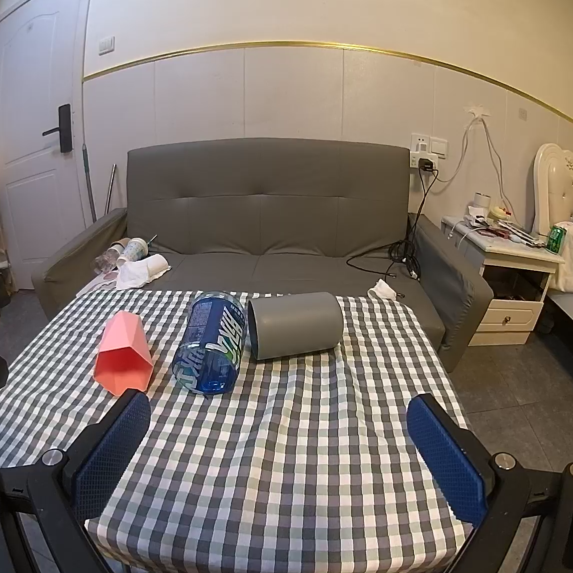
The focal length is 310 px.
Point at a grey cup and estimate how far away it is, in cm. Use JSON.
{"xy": [294, 324], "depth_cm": 33.5}
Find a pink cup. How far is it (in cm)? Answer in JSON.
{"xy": [124, 353], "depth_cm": 28.0}
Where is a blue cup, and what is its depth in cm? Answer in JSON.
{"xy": [211, 349], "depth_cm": 27.6}
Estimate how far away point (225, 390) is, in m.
0.31
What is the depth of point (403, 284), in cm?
96.4
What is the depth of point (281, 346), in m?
0.34
